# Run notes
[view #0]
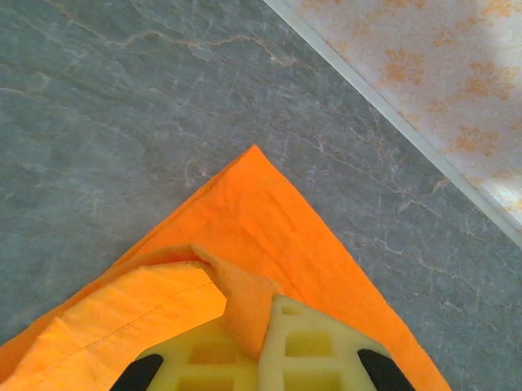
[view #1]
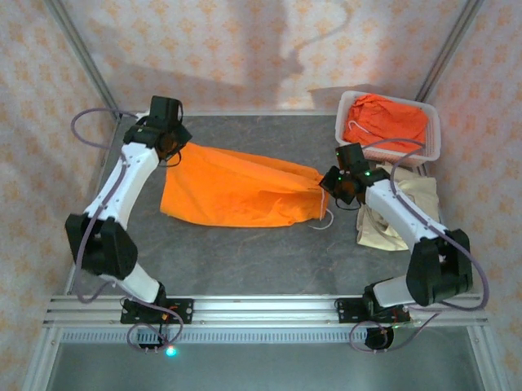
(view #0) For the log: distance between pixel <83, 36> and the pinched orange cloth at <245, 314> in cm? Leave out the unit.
33
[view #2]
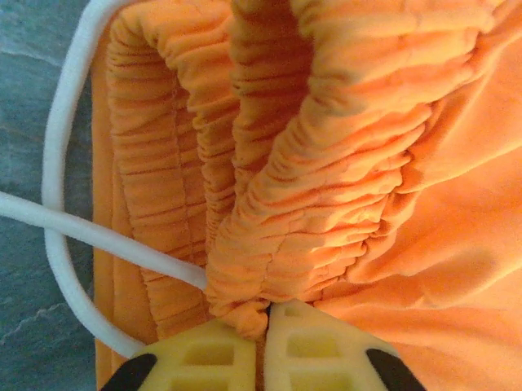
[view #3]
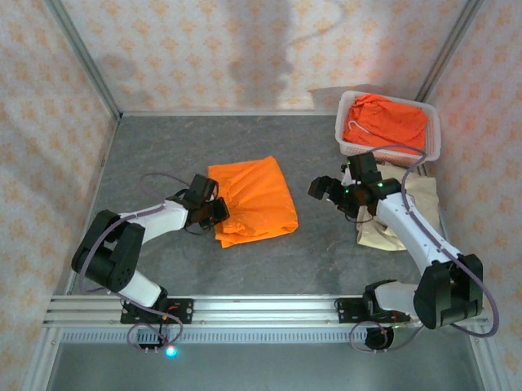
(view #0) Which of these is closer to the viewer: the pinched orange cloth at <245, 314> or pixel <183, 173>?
pinched orange cloth at <245, 314>
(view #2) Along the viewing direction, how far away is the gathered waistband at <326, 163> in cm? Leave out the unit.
6
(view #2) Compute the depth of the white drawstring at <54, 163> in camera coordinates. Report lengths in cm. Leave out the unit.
7
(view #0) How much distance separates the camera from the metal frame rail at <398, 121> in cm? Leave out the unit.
43
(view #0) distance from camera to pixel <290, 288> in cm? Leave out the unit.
33
